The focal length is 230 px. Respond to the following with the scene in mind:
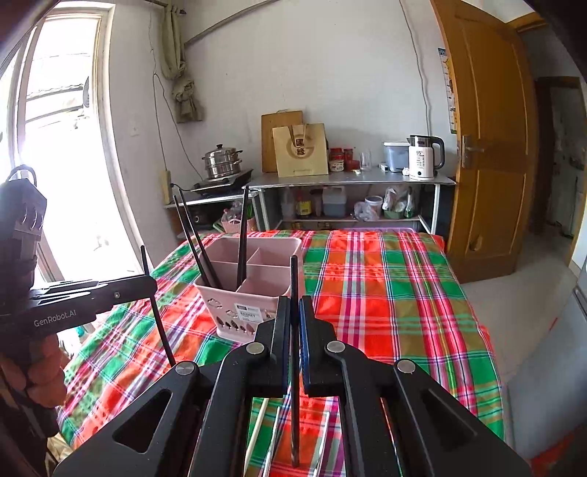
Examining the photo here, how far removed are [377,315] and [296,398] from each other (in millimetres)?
284

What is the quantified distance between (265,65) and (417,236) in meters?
1.562

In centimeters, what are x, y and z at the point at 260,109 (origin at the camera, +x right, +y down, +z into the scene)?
(-23.2, -100.5, 142.8)

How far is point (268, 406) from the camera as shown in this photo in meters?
0.231

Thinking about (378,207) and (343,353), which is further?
(378,207)

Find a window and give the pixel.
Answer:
[62, 147]

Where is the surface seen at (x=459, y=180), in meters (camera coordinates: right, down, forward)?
(0.918, -0.361, 0.945)

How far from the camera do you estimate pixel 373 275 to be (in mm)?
442

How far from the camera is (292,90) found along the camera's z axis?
1.319 m

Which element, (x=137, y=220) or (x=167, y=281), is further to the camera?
(x=137, y=220)

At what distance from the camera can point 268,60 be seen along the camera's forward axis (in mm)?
1223

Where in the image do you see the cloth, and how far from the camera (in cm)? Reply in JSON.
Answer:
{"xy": [404, 294], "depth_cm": 37.1}

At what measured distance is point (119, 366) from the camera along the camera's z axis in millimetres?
275

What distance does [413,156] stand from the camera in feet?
3.236

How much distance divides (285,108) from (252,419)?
5.511 ft

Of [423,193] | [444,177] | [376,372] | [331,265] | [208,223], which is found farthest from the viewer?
[208,223]

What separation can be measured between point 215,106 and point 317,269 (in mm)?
1638

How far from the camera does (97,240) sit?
88.41 inches

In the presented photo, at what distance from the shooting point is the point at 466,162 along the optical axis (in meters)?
0.884

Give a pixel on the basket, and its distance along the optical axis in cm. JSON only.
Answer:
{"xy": [224, 312], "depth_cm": 31.2}
